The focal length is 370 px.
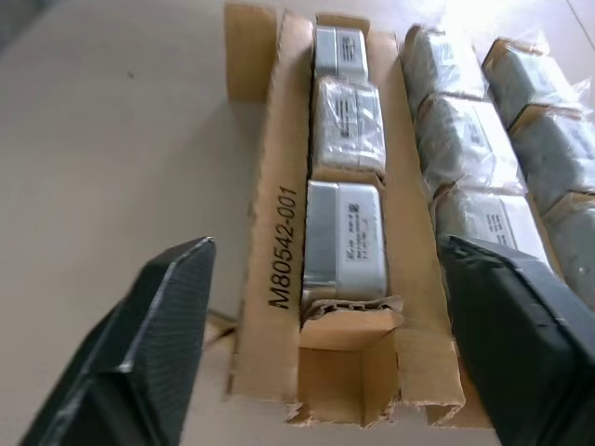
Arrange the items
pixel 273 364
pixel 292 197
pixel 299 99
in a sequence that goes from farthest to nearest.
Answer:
1. pixel 299 99
2. pixel 292 197
3. pixel 273 364

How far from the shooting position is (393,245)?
0.407ft

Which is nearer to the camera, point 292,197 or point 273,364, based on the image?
point 273,364

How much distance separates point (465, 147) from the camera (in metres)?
0.138

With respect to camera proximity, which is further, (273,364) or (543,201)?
(543,201)

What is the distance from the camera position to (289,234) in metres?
0.122

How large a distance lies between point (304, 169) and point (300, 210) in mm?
21

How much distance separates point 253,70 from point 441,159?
0.384ft

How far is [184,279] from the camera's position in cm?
8.1

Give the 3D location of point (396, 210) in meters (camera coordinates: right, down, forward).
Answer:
(0.038, -0.004, 0.133)

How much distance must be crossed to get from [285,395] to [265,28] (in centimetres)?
17.3

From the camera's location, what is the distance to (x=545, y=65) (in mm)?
177

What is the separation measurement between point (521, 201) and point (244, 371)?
0.344ft

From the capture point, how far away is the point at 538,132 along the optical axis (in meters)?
0.153

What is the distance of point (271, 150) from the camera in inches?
5.70

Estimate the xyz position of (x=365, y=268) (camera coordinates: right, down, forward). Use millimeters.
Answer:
(22, 14, 107)

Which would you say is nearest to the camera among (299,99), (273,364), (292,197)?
(273,364)

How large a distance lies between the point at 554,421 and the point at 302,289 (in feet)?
0.206

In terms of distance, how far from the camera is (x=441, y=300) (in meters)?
0.112

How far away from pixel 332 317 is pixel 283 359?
0.058 feet

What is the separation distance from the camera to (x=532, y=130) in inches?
6.12

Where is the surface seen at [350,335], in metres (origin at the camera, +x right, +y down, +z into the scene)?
(0.018, 0.035, 0.111)

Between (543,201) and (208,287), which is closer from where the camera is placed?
(208,287)
